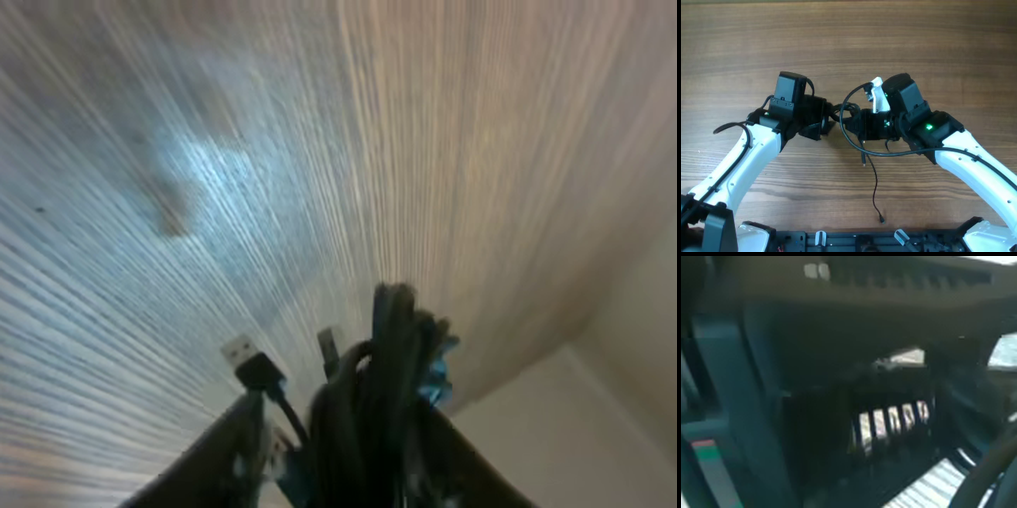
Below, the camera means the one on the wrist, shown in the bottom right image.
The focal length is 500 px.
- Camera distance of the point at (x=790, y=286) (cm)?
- Its depth is about 10.9 cm.
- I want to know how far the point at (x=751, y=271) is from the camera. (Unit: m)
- It's roughly 0.113 m from the lens.
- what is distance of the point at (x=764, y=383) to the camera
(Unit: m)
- Roughly 0.109 m.
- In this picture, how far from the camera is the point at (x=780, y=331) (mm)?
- Estimated at 103 mm.
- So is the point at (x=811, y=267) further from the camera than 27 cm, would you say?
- no
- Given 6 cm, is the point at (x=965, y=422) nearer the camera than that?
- no
